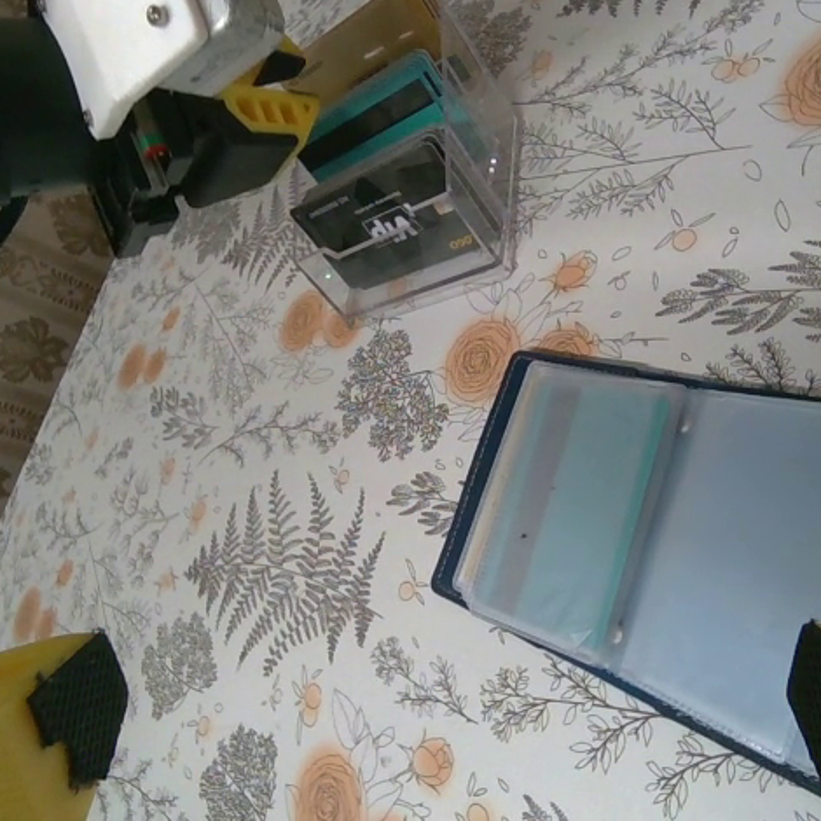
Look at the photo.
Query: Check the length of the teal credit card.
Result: Approximately 9.3 cm
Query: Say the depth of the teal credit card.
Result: Approximately 23.8 cm
